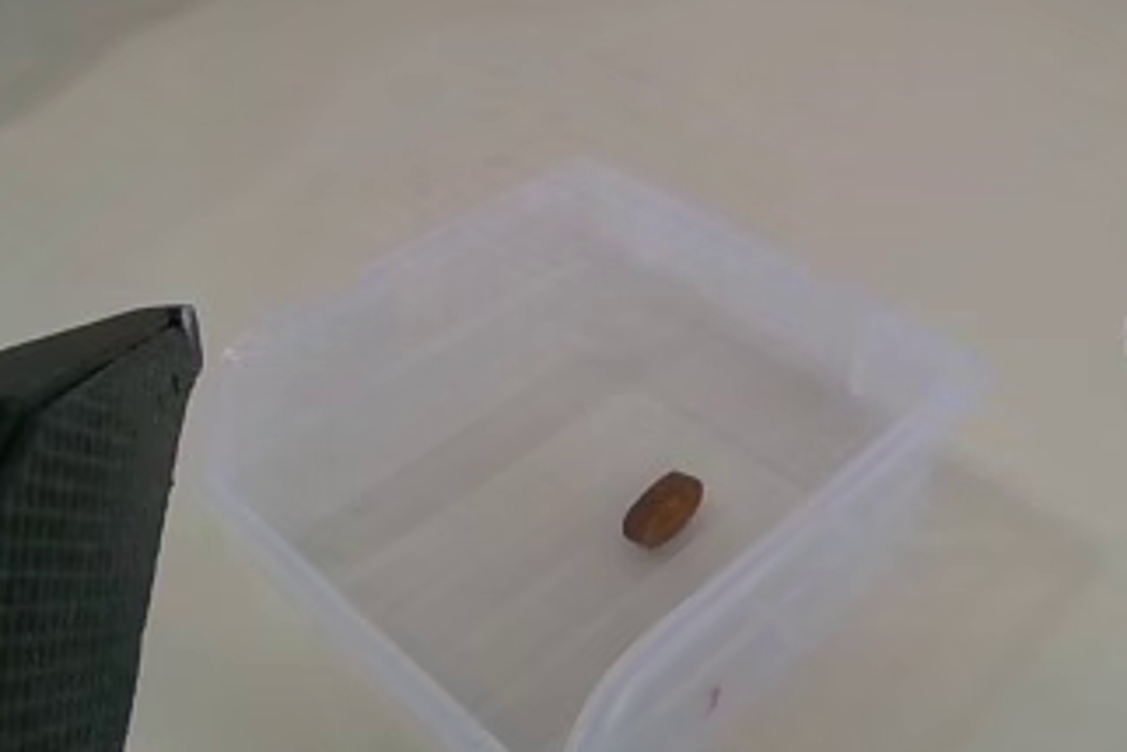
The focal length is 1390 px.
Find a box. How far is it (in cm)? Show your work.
Location: (439, 435)
Opposite edges: (406, 249), (797, 655)
Size in pixels = √((797 − 406)² + (655 − 249)²) = 564 px
True size ≈ 10.8 cm
Distance from the camera = focal length × true size ÷ size in pixels = 1390 × 10.8 ÷ 564 = 26.6 cm
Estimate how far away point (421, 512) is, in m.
0.277
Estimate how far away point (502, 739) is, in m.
0.232
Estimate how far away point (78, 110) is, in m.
0.401
